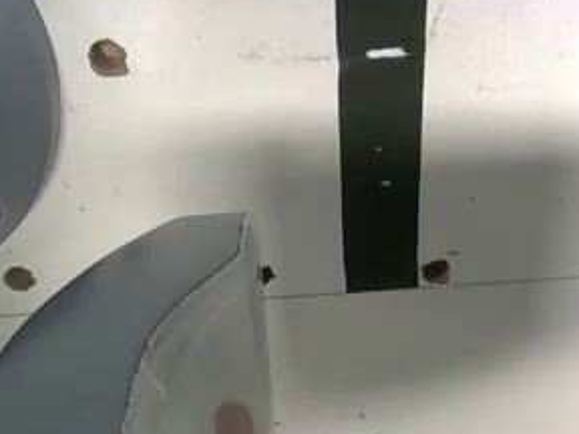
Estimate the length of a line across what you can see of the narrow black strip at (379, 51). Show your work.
True size ≈ 1.9 cm
Edges: (338, 51), (423, 51)
Size in the image = 423 - 338 = 85 px
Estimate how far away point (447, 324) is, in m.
0.229
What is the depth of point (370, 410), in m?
0.251
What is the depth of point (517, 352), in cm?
23.6
